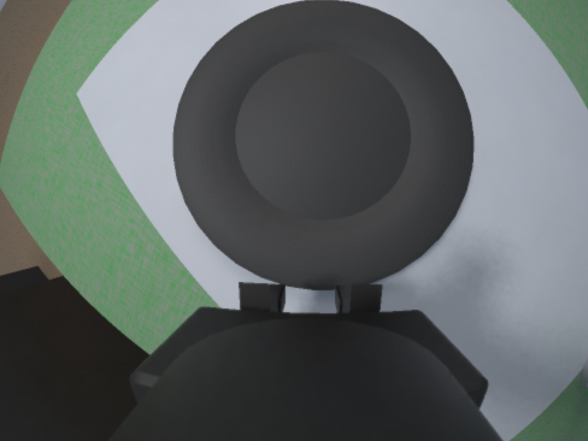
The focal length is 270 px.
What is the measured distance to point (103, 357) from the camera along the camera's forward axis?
394 millimetres

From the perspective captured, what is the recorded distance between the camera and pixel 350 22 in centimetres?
16.1

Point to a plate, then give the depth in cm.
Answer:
(323,145), 17.9 cm

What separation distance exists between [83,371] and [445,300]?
571mm

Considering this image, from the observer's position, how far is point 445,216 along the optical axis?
163 mm

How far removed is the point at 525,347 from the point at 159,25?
0.48 m

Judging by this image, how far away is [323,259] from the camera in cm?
17.8

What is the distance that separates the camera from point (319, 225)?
18.2 centimetres

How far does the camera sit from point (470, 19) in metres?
0.16

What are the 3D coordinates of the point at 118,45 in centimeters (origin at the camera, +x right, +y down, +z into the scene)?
(-18.6, -17.9, 19.6)

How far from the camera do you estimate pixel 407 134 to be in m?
0.17

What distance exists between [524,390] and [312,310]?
0.892 feet

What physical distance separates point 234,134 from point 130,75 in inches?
5.32

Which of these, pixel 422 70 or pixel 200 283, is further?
pixel 200 283

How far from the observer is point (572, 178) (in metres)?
0.16

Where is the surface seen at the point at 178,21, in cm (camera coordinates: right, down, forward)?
(-11.1, -18.5, 18.7)
